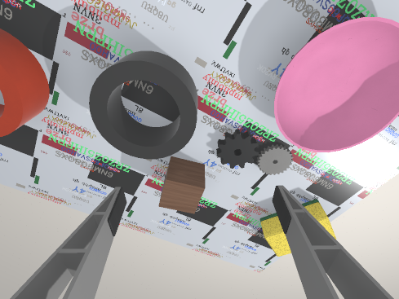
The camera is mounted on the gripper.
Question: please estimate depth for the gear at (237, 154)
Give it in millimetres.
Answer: It's about 305 millimetres away.

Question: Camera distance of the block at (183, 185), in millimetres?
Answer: The block at (183, 185) sits about 284 millimetres away.

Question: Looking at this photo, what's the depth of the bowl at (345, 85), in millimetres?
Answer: The bowl at (345, 85) sits about 258 millimetres away.

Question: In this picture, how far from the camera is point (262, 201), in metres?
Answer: It's about 0.37 metres away.

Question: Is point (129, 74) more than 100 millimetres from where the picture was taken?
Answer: yes

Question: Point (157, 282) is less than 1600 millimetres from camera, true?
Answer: no

